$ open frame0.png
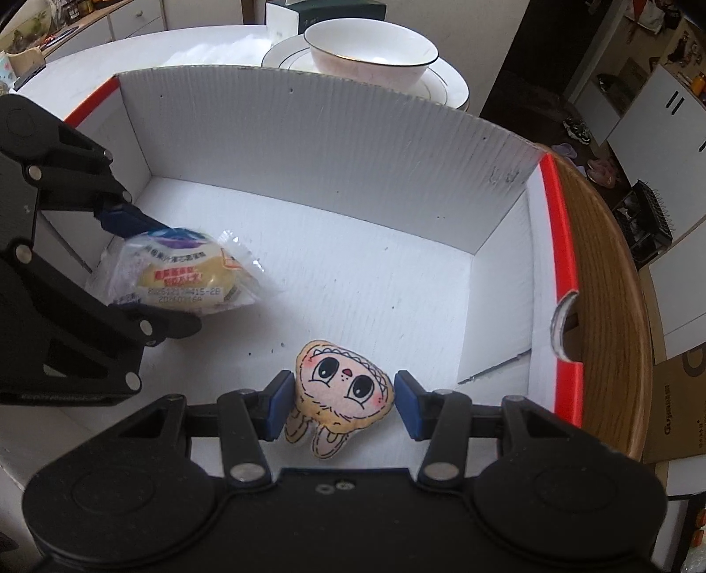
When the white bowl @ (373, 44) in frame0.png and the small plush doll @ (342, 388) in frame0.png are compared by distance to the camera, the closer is the small plush doll.
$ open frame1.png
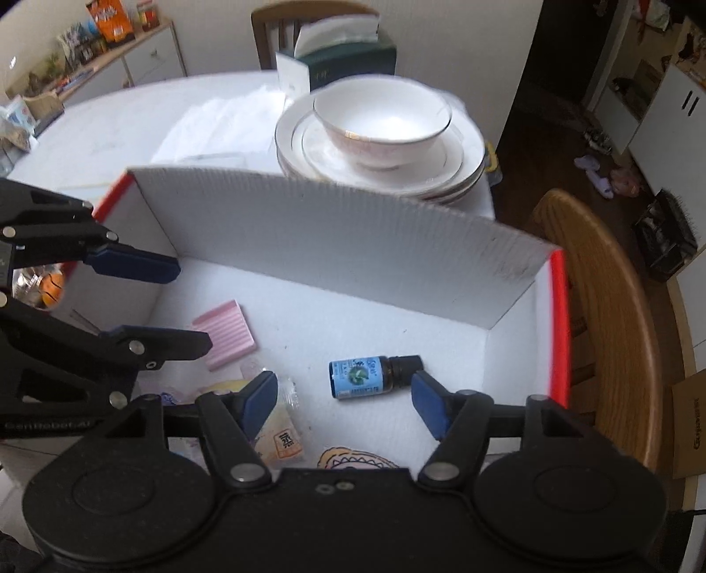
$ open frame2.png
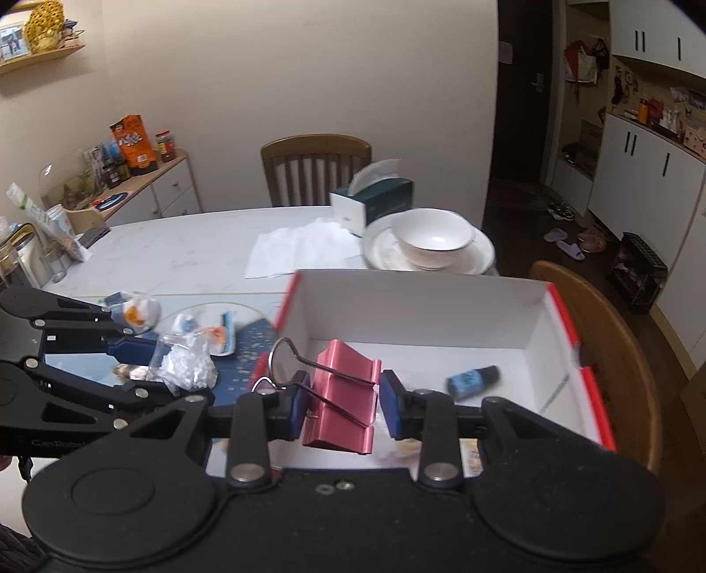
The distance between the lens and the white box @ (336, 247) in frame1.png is 21 centimetres.
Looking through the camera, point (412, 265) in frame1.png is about 20 centimetres away.
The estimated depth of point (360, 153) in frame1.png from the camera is 24 centimetres.
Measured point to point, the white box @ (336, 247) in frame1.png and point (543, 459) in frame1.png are 17 centimetres apart.
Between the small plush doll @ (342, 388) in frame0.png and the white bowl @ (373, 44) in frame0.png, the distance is 30 centimetres.
